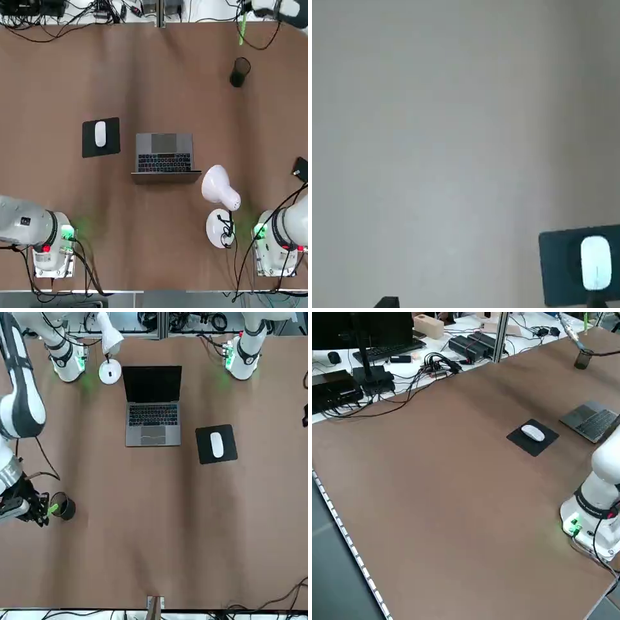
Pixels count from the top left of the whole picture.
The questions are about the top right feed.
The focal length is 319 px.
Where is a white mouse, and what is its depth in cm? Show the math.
Location: (596, 261)
Endpoints: (594, 236), (597, 290)
Size in the image = sqrt((597 - 594)^2 + (290 - 236)^2) = 54 px
Physical size: about 11.2 cm
Distance from the camera = focal length * physical size / size in the image = 319 * 11.2 / 54 = 66.2 cm
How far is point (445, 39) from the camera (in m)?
0.572
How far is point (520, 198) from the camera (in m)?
0.622
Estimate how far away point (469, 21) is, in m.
0.568
